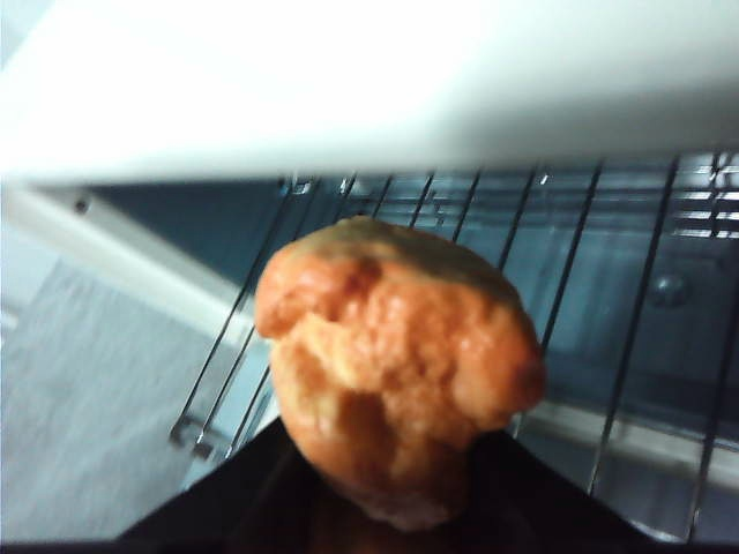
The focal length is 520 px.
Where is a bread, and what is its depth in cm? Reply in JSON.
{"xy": [394, 347], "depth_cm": 7.8}
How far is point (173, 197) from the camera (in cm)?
23.4
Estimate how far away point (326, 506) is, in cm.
8.9
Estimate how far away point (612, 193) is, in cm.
22.6
